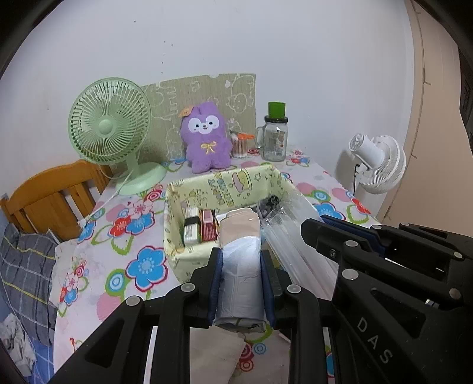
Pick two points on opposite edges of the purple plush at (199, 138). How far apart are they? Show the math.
Physical size ≈ 12.6 cm
Edge pixels: (184, 142), (226, 132)
Size in the image = √((226 - 184)² + (142 - 132)²) = 43 px
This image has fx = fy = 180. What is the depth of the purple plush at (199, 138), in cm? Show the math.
Distance from the camera = focal length × physical size / size in the image = 180 × 12.6 / 43 = 52.7 cm
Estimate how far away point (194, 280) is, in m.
0.09
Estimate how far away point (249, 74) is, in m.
0.49
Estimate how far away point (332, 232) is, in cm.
10.0
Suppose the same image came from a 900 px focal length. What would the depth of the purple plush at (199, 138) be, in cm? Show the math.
Distance from the camera = focal length × physical size / size in the image = 900 × 12.6 / 43 = 263.7 cm
